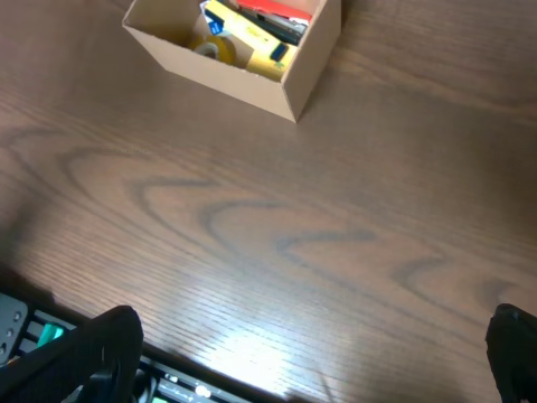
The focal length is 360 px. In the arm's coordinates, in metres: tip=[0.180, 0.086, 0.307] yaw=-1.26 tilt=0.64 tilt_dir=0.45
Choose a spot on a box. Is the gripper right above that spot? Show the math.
Box: pixel (163, 22)
Spot straight below the gripper: (337, 288)
Error right in the picture ≈ -0.196 m
Error up in the picture ≈ 0.297 m
Picture right, in the arm's axes = (cos(yaw), sin(yaw)) = (cos(-1.26), sin(-1.26)) = (0.306, -0.952)
Picture up, in the arm's axes = (-sin(yaw), cos(yaw)) = (0.952, 0.306)
Move = error right * picture right + error up * picture up = -0.196 * (0.306, -0.952) + 0.297 * (0.952, 0.306) = (0.223, 0.277) m
New position = tip + move = (0.180, 0.086) + (0.223, 0.277) = (0.403, 0.363) m
Length of the move = sqrt(0.223^2 + 0.277^2) = 0.356 m
Lined up (within 0.02 m)? 0.356 >= 0.02, so no
